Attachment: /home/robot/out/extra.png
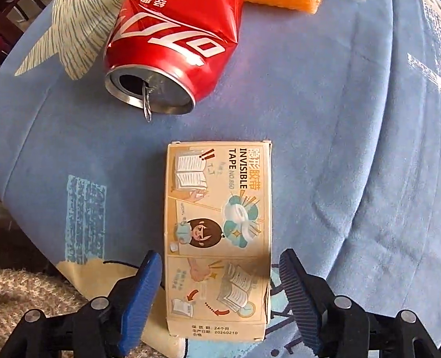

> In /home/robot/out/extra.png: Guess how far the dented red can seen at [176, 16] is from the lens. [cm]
11.4
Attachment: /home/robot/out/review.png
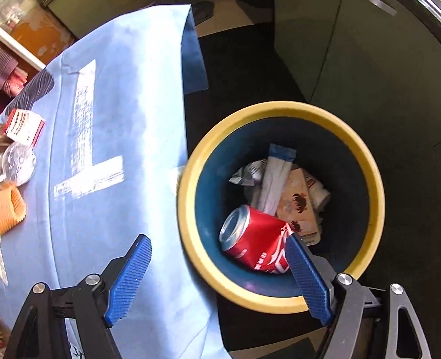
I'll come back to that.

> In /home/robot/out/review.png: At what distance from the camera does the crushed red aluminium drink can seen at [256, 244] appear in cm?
24.1
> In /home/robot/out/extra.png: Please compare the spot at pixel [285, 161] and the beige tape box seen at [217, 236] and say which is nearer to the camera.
beige tape box seen at [217, 236]
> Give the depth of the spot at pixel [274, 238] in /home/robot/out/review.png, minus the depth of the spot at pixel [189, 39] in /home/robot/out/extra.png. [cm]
13.3
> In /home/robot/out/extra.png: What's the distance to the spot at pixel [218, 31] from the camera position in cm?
12.4
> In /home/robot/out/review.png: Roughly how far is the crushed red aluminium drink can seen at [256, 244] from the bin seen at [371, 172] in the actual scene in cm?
16.4
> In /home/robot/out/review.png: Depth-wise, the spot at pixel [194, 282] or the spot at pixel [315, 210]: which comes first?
spot at pixel [194, 282]
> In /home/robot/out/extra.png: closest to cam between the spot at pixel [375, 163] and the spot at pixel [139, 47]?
spot at pixel [139, 47]
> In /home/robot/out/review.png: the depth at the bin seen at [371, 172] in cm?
18.7
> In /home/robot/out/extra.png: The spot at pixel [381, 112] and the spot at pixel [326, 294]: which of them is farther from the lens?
spot at pixel [381, 112]
